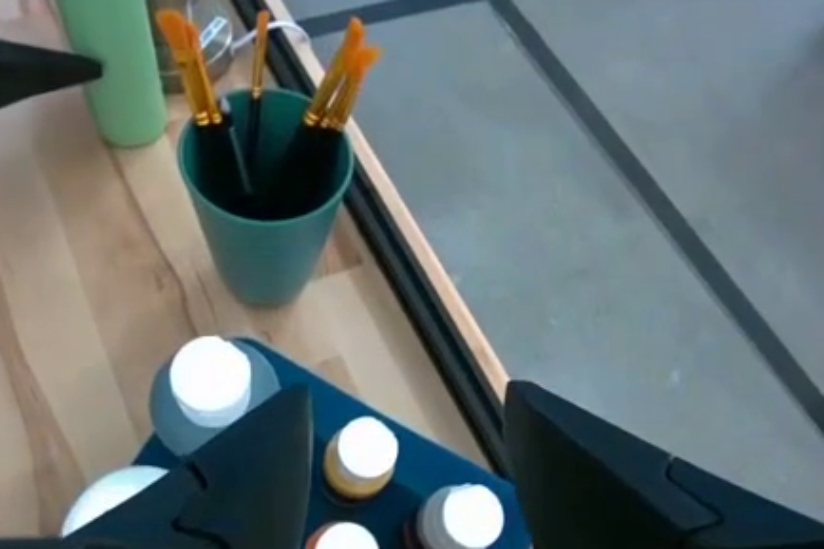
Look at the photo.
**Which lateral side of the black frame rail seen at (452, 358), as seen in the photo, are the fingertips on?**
left

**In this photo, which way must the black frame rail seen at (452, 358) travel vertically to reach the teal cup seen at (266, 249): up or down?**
up

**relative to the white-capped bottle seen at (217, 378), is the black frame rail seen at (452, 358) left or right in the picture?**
right

